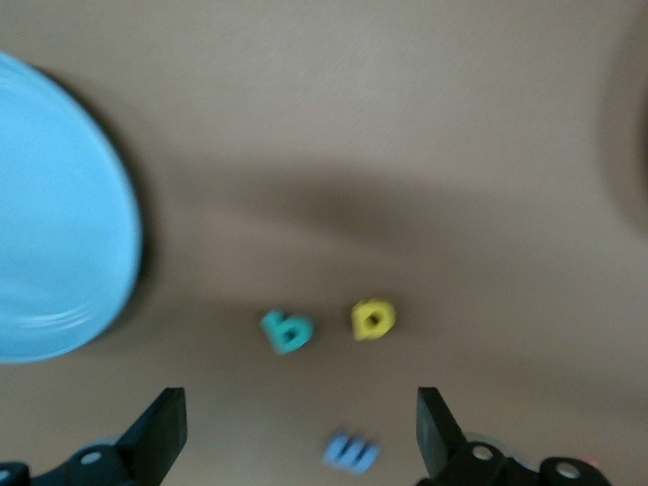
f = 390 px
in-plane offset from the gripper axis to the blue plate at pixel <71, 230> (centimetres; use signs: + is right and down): -16, -7
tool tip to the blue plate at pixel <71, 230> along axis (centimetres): 10
